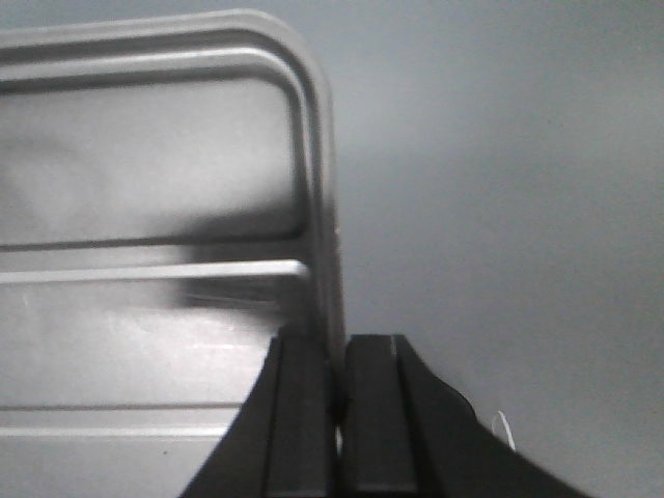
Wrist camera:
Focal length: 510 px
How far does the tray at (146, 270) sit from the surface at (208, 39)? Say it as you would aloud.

Six centimetres.

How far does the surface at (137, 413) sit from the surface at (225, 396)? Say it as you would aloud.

Three centimetres.

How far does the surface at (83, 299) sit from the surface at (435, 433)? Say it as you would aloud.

Eleven centimetres.

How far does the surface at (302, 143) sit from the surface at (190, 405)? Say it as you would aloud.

Eight centimetres.

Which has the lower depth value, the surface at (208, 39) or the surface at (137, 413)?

The surface at (208, 39).

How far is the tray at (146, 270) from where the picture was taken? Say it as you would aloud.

Thirteen centimetres.

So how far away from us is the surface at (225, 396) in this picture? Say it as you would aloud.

Fifteen centimetres.

